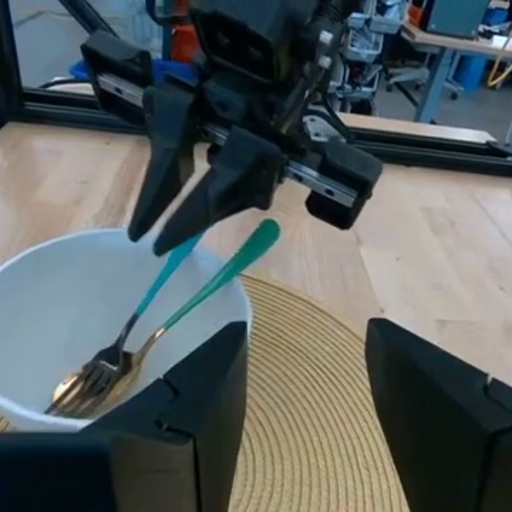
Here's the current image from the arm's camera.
Please give the horizontal and the vertical move that line up the jaws with the fork at (114, 377).
=> Left 99 mm, down 108 mm.
What's the distance from the claw tips to the blue handle at (147, 299)?
=> 203 mm.
Forward distance along the gripper's axis, fingertips to the bowl at (51, 306)?
=> 168 mm.
which way to nudge the arm for the bowl at (51, 306), left or right
=> Left.
